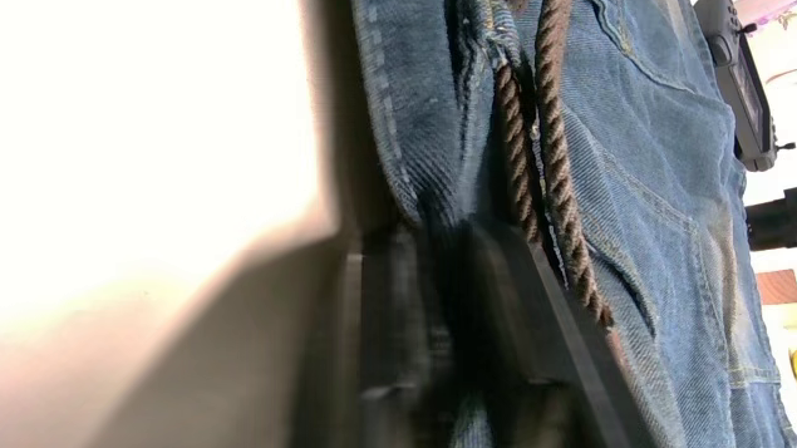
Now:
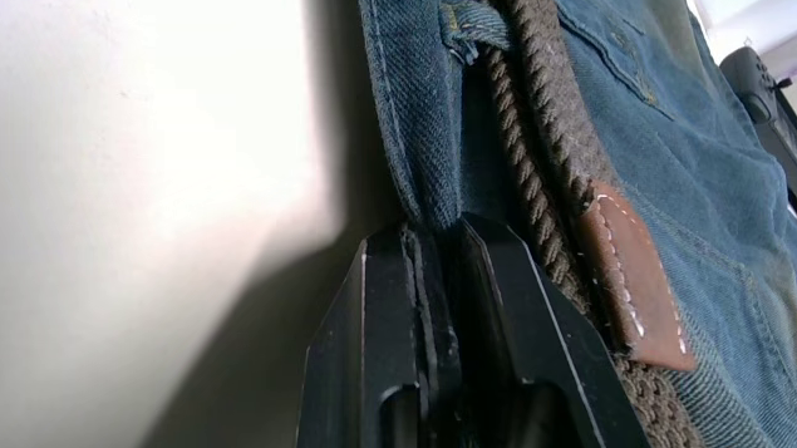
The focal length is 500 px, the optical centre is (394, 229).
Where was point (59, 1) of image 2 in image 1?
out of view
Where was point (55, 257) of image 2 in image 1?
out of view
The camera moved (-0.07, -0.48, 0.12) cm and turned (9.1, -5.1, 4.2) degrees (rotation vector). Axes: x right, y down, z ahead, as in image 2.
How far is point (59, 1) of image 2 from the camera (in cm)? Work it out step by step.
Match in image 1: out of view, so can't triangulate
Depth: about 8.0 cm
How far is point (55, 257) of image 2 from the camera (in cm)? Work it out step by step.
Match in image 1: out of view, so can't triangulate
Depth: about 6.8 cm
